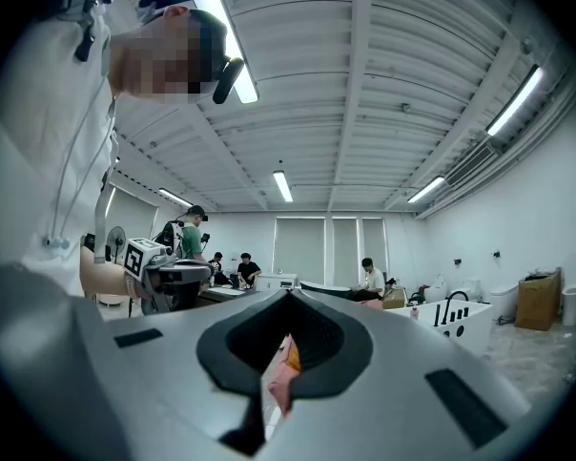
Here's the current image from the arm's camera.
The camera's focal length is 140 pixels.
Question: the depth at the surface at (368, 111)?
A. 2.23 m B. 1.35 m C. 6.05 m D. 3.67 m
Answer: B

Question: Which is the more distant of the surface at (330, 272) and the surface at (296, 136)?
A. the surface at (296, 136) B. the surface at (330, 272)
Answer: B

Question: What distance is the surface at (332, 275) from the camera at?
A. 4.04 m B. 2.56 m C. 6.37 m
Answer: A

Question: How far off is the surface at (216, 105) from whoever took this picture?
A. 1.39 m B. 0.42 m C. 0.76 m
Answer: A

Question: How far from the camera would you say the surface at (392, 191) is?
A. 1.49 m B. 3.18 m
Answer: B

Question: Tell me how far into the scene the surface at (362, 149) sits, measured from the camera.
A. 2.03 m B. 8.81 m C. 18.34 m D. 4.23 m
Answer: A

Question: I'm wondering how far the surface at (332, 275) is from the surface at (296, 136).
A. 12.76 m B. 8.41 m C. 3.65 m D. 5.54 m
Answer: C

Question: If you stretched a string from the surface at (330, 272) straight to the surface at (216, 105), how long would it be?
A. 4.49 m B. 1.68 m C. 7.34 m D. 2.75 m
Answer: A

